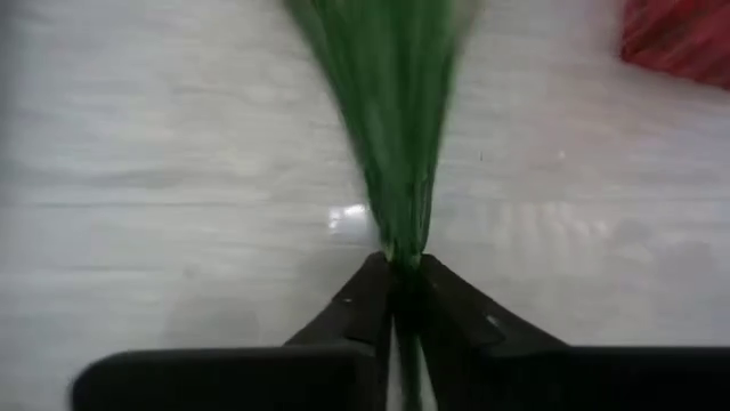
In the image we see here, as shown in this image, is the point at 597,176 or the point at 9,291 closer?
the point at 9,291

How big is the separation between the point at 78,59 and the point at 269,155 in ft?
0.217

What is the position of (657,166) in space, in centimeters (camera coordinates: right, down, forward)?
(9.7, -1.4, 12.3)

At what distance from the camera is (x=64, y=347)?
0.325 feet

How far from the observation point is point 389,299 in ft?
0.263

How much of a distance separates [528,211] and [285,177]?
0.077 m

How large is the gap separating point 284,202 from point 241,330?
0.126ft

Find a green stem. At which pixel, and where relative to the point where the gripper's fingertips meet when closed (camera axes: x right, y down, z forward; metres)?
(392,148), offset (-0.003, -0.037, 0.000)

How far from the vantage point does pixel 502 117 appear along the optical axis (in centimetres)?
12.1

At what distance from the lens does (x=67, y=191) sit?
106mm

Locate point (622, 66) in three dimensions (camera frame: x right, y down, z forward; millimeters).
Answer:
(89, -50, 128)

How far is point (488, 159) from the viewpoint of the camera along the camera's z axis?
0.119 meters

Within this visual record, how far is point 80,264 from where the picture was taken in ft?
0.338

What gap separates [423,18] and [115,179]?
10.5 cm

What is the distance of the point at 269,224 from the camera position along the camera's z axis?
0.109 meters

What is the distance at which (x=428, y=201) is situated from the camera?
4.44 inches
